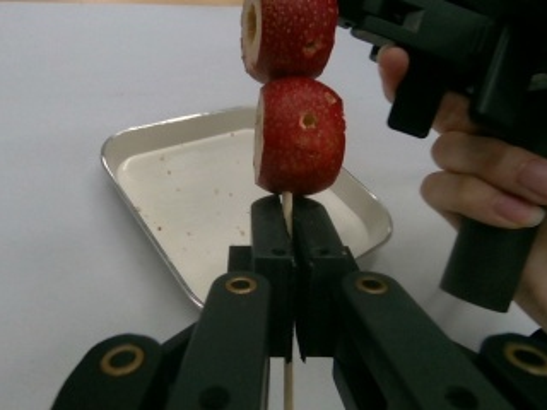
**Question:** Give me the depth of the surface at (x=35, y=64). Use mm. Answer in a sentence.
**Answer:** Relative to the camera, the surface at (x=35, y=64) sits at a depth of 287 millimeters.

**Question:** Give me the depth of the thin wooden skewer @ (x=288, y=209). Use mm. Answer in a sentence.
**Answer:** Relative to the camera, the thin wooden skewer @ (x=288, y=209) sits at a depth of 94 millimeters.

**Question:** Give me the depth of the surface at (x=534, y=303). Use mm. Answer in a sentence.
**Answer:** Relative to the camera, the surface at (x=534, y=303) sits at a depth of 156 millimeters.

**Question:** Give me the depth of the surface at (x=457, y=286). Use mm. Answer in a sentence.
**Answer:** Relative to the camera, the surface at (x=457, y=286) sits at a depth of 146 millimeters.

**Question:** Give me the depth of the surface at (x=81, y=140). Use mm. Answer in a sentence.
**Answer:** Relative to the camera, the surface at (x=81, y=140) sits at a depth of 241 millimeters.

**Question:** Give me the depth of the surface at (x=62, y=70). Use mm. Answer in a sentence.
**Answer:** Relative to the camera, the surface at (x=62, y=70) sits at a depth of 291 millimeters.

